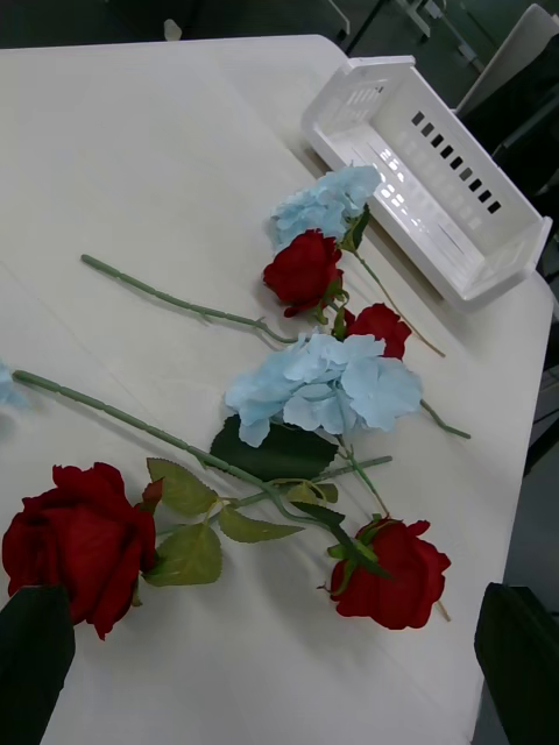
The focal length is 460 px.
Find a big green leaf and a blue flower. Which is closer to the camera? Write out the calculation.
Big green leaf: at (181, 490), depth: about 30.0 cm
Blue flower: at (320, 381), depth: about 34.2 cm
Depths: 30.0 < 34.2
Closer to the camera: big green leaf
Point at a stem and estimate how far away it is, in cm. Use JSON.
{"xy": [98, 264], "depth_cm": 37.4}
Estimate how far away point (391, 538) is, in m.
0.331
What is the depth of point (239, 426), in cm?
36.6
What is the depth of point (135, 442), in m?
0.327
